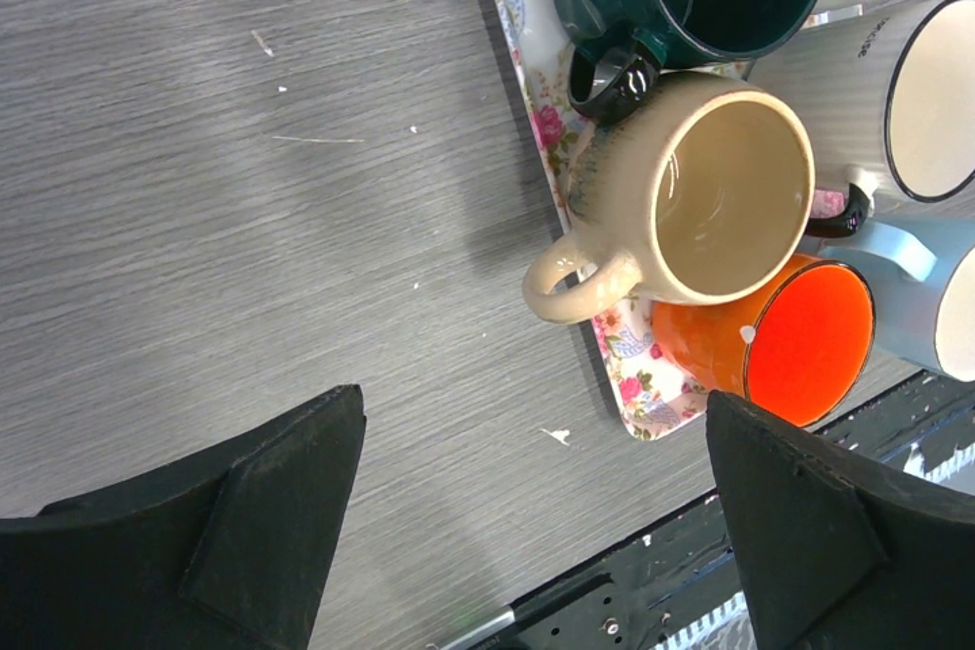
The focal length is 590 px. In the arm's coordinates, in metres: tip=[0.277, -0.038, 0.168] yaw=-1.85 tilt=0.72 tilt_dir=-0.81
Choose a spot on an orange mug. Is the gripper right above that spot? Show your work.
Orange mug: at (776, 345)
Where the gripper would land: (410, 287)
Offset right in the picture ≈ 0.154 m
Offset up in the picture ≈ -0.026 m
Picture right, in the arm's axes = (cos(yaw), sin(yaw)) = (cos(-1.85), sin(-1.85)) = (-0.276, -0.961)
Picture up, in the arm's axes = (-sin(yaw), cos(yaw)) = (0.961, -0.276)
Move = offset right × picture right + offset up × picture up = 0.154 × (-0.276, -0.961) + (-0.026) × (0.961, -0.276) = (-0.067, -0.141) m
New position = tip + move = (0.277, -0.038) + (-0.067, -0.141) = (0.210, -0.179) m
Length of the move = √((-0.067)² + (-0.141)²) = 0.156 m
Lined up (within 0.02 m)? 0.156 ≥ 0.02, so no
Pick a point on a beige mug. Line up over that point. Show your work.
Beige mug: at (692, 176)
Where the gripper would land: (410, 287)
Offset right in the picture ≈ 0.136 m
Offset up in the picture ≈ 0.051 m
Picture right, in the arm's axes = (cos(yaw), sin(yaw)) = (cos(-1.85), sin(-1.85)) = (-0.276, -0.961)
Picture up, in the arm's axes = (-sin(yaw), cos(yaw)) = (0.961, -0.276)
Move = offset right × picture right + offset up × picture up = 0.136 × (-0.276, -0.961) + 0.051 × (0.961, -0.276) = (0.011, -0.145) m
New position = tip + move = (0.277, -0.038) + (0.011, -0.145) = (0.288, -0.183) m
Length of the move = √(0.011² + (-0.145)²) = 0.145 m
Lined up to begin with (within 0.02 m)? 0.145 ≥ 0.02, so no
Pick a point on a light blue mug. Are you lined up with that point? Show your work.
Light blue mug: at (951, 271)
Where the gripper would land: (410, 287)
Offset right in the picture ≈ 0.234 m
Offset up in the picture ≈ 0.009 m
Picture right, in the arm's axes = (cos(yaw), sin(yaw)) = (cos(-1.85), sin(-1.85)) = (-0.276, -0.961)
Picture up, in the arm's axes = (-sin(yaw), cos(yaw)) = (0.961, -0.276)
Move = offset right × picture right + offset up × picture up = 0.234 × (-0.276, -0.961) + 0.009 × (0.961, -0.276) = (-0.056, -0.227) m
New position = tip + move = (0.277, -0.038) + (-0.056, -0.227) = (0.221, -0.265) m
Length of the move = √((-0.056)² + (-0.227)²) = 0.234 m
Lined up (within 0.02 m)? 0.234 ≥ 0.02, so no
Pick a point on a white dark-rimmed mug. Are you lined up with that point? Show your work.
White dark-rimmed mug: at (891, 77)
Where the gripper would land: (410, 287)
Offset right in the picture ≈ 0.185 m
Offset up in the picture ≈ 0.092 m
Picture right, in the arm's axes = (cos(yaw), sin(yaw)) = (cos(-1.85), sin(-1.85)) = (-0.276, -0.961)
Picture up, in the arm's axes = (-sin(yaw), cos(yaw)) = (0.961, -0.276)
Move = offset right × picture right + offset up × picture up = 0.185 × (-0.276, -0.961) + 0.092 × (0.961, -0.276) = (0.037, -0.203) m
New position = tip + move = (0.277, -0.038) + (0.037, -0.203) = (0.314, -0.241) m
Length of the move = √(0.037² + (-0.203)²) = 0.206 m
Lined up (within 0.02 m)? 0.206 ≥ 0.02, so no
